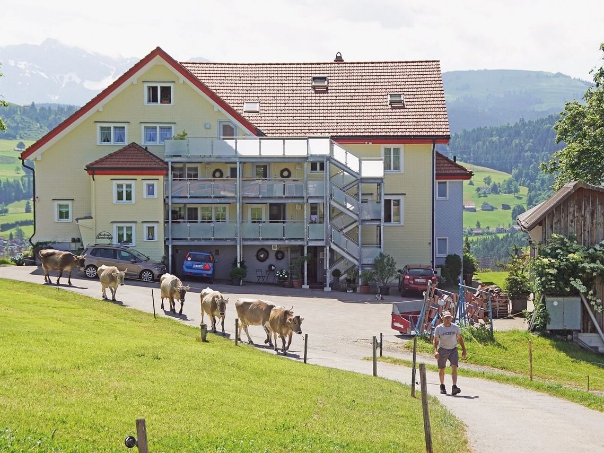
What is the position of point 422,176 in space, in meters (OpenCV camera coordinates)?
(6.68, -2.75, 48.53)

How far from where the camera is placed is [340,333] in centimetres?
3072

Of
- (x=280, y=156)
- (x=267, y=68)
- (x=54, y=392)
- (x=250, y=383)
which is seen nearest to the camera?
(x=54, y=392)

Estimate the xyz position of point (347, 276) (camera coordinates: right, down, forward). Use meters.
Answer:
(2.29, 2.51, 43.95)

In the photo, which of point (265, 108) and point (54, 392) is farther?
point (265, 108)

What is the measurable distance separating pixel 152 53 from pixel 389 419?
35077 mm

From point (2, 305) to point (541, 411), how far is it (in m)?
15.7

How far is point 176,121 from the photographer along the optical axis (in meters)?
48.0

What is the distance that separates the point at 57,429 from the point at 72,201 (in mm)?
36402

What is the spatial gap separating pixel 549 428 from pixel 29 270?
30.6 metres

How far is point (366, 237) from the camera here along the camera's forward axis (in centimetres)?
4747

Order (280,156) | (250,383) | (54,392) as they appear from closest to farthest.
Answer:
(54,392) → (250,383) → (280,156)

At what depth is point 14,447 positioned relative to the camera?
11.4m

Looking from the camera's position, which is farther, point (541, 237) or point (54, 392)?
point (541, 237)

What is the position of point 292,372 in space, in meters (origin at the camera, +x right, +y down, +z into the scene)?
(-0.20, 3.21, 19.30)

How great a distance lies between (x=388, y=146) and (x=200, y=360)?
31649 millimetres

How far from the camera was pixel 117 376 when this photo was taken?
51.8ft

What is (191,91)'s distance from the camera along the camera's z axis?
47906mm

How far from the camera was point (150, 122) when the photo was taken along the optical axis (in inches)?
1886

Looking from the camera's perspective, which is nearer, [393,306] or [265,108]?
[393,306]

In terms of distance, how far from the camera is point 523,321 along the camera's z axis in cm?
3441

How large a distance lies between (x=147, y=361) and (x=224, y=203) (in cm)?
2739

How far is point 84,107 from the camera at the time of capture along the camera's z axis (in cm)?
4709
